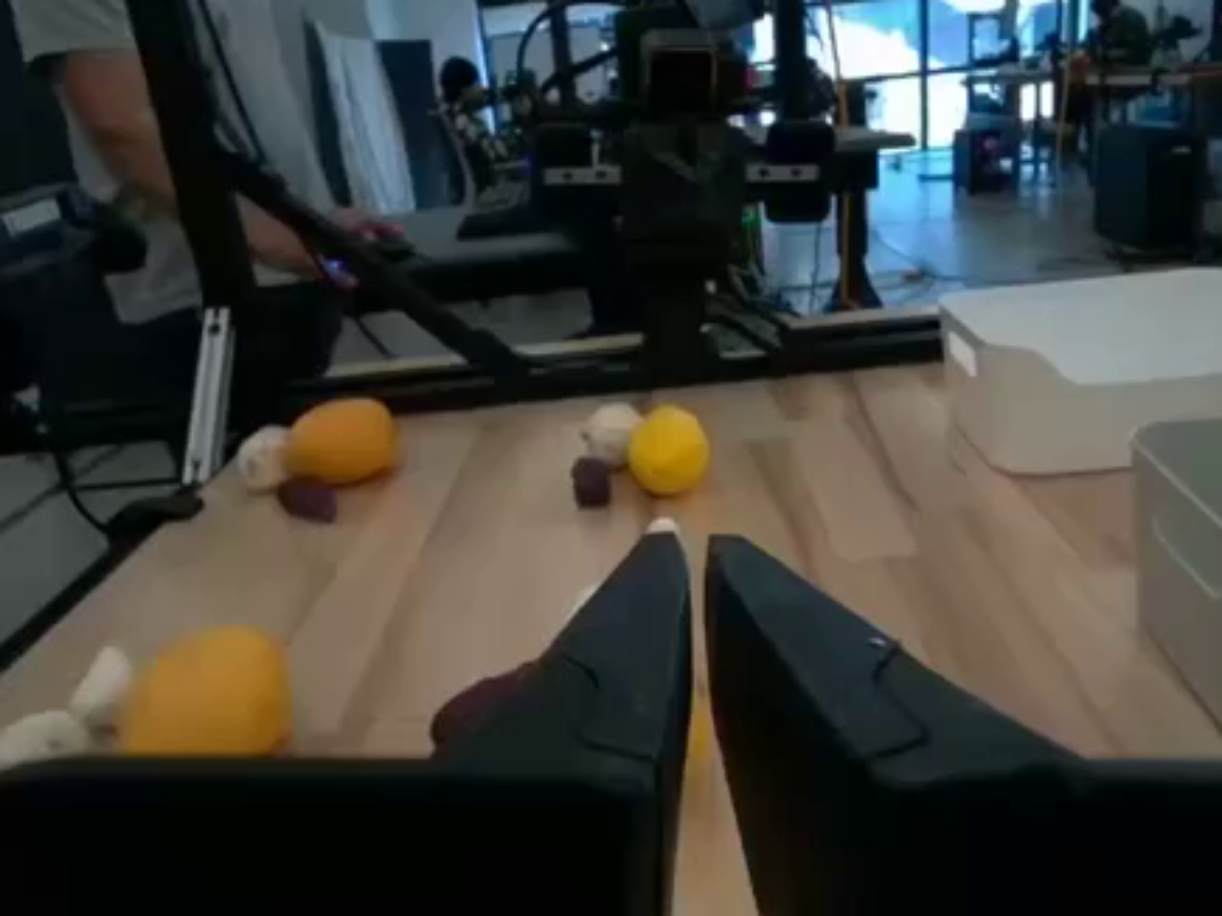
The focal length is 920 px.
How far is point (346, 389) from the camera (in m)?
0.804
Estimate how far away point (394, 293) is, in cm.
73.8
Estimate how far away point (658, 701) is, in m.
0.067
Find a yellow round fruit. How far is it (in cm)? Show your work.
Position in the image: (209, 701)
Edge pixels: (133, 691), (287, 691)
Span in pixels = 287 − 133 = 154 px
Actual span ≈ 5.6 cm
Distance from the camera = focal length × actual span ÷ span in pixels = 920 × 5.6 ÷ 154 = 33.5 cm
